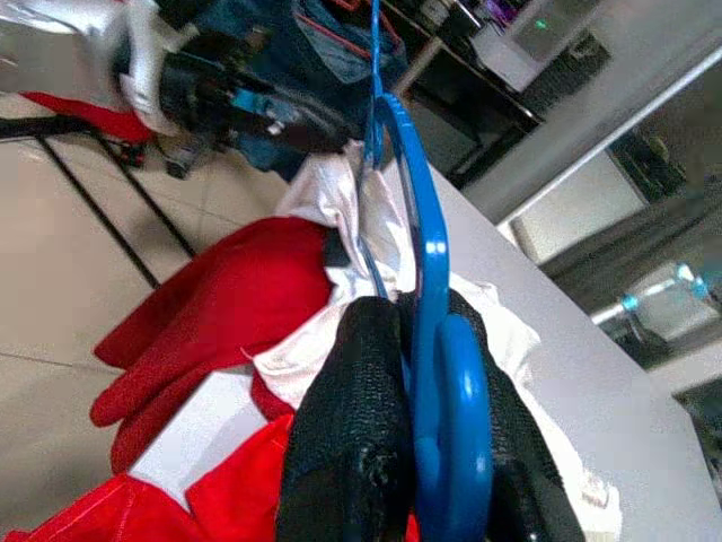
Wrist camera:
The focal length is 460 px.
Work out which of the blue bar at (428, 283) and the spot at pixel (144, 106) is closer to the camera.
blue bar at (428, 283)
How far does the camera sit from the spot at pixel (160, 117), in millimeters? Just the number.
285
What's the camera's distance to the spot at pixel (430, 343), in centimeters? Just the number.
6.4
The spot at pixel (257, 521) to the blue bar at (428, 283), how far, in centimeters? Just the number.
28.3
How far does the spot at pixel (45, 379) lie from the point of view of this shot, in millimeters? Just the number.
884
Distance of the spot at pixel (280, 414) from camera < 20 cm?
No
